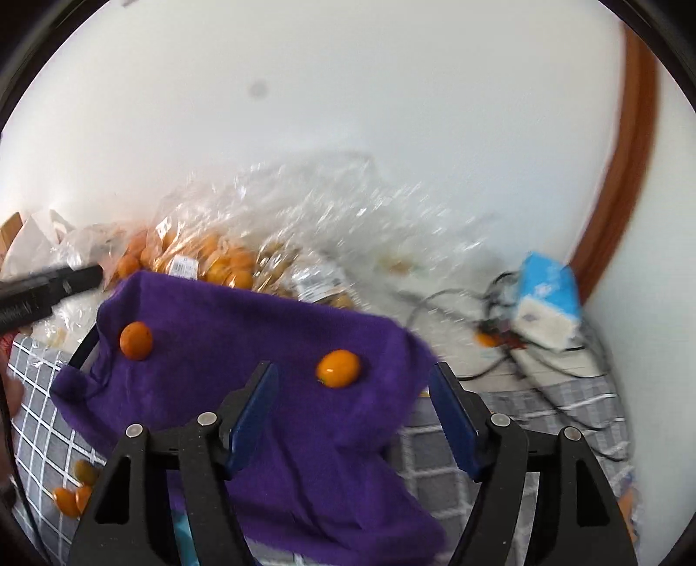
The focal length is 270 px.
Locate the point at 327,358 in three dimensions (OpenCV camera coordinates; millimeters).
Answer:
(-22, 52, 220)

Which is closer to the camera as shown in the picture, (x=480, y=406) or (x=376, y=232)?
(x=480, y=406)

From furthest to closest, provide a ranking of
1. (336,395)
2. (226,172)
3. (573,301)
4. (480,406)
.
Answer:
(226,172) > (573,301) > (336,395) > (480,406)

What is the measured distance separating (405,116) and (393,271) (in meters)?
0.199

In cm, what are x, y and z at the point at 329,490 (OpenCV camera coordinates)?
(-1.8, 14.1, 15.8)

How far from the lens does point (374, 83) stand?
0.806 feet

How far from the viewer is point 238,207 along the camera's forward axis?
305 millimetres

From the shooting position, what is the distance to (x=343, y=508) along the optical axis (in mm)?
146

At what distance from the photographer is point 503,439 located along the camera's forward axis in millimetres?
60

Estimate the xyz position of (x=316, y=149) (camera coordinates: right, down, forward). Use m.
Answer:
(-0.046, -0.186, 0.302)

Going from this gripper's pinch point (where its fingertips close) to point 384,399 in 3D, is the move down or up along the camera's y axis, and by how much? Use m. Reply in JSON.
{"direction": "down", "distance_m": 0.043}

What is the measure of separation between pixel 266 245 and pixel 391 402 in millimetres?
233

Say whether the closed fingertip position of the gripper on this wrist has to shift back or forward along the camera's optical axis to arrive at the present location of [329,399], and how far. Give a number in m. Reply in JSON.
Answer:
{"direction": "forward", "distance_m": 0.088}

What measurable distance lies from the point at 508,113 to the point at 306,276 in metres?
0.340

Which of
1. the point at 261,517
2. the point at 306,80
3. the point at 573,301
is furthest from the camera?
the point at 573,301

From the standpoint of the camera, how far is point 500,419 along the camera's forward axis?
2.72 inches

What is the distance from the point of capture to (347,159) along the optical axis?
0.997 ft

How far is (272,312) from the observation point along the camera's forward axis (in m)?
0.256

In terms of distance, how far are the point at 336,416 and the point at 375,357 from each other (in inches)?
2.54

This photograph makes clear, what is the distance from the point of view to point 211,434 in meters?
0.063

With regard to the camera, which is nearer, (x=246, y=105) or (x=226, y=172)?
(x=246, y=105)

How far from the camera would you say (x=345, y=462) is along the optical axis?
0.174 m

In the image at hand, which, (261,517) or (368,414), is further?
(368,414)

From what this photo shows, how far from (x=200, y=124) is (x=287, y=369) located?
33.9 cm

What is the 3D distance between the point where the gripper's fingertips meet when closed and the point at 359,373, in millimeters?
109

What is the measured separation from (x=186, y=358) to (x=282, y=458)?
137 mm

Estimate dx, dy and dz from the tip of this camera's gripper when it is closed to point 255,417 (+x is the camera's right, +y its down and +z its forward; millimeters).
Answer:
(-34, 4, -51)
